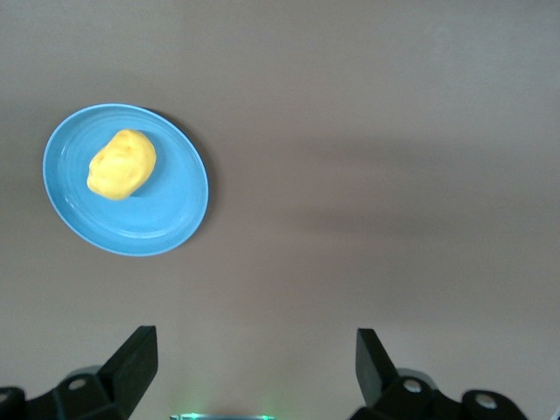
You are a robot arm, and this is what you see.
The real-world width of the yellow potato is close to 6 centimetres.
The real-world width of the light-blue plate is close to 20 centimetres.
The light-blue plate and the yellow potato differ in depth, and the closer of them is the yellow potato.
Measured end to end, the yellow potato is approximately 9 centimetres.
